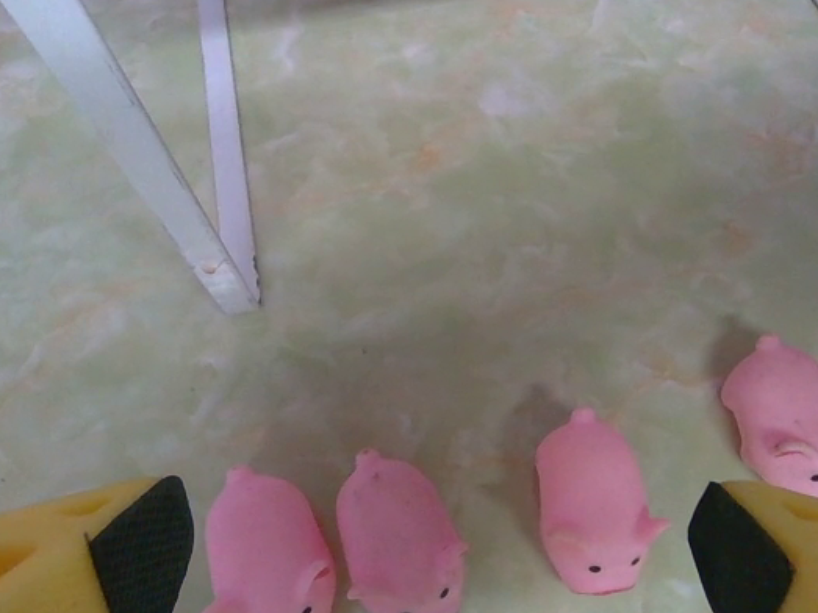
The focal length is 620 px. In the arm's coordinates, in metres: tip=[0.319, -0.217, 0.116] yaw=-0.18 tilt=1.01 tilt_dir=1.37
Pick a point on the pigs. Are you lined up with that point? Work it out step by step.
Pigs: pixel (398, 543)
Spot straight below the gripper: (434, 529)
Gap right in the image ~ -0.009 m
Gap up in the image ~ -0.004 m
Image right, in the arm's axes = (cos(yaw), sin(yaw)) = (cos(-0.18), sin(-0.18)) = (0.984, -0.179)
Image up, in the arm's axes = (-sin(yaw), cos(yaw)) = (0.179, 0.984)
Move = gap right * image right + gap up * image up = -0.009 * (0.984, -0.179) + (-0.004) * (0.179, 0.984) = (-0.010, -0.002) m
New position = tip + move = (0.319, -0.217) + (-0.010, -0.002) = (0.309, -0.219) m
Distance to move = sqrt((-0.010)**2 + (-0.002)**2) = 0.010 m
Lined up (within 0.02 m)? 0.010 < 0.02, so yes
